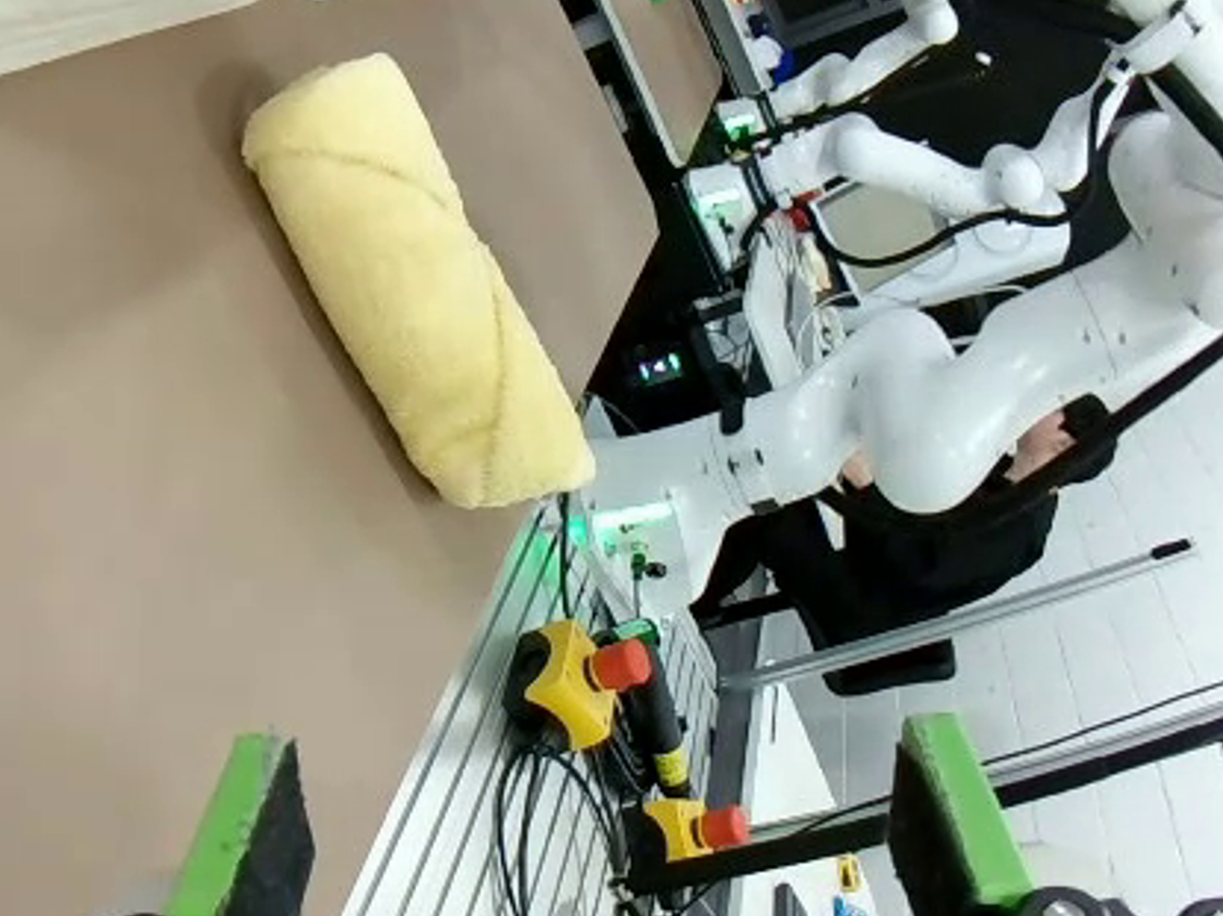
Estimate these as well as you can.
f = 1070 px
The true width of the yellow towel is 8.0 cm.
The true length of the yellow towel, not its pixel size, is 21.4 cm.
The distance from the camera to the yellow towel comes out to 45.1 cm.
